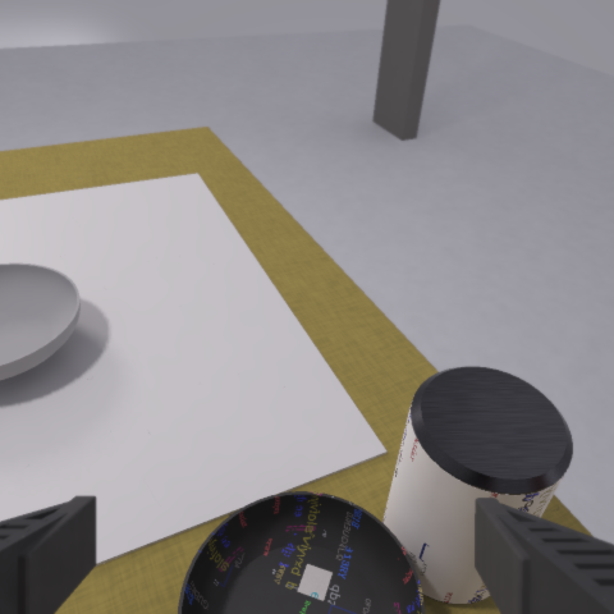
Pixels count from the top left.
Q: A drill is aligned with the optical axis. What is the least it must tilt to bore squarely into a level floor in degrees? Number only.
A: 52
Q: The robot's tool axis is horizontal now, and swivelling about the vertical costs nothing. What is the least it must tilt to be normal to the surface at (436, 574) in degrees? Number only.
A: 0
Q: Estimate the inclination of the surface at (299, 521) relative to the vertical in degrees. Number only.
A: 29
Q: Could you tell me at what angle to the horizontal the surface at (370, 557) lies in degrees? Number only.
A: 55
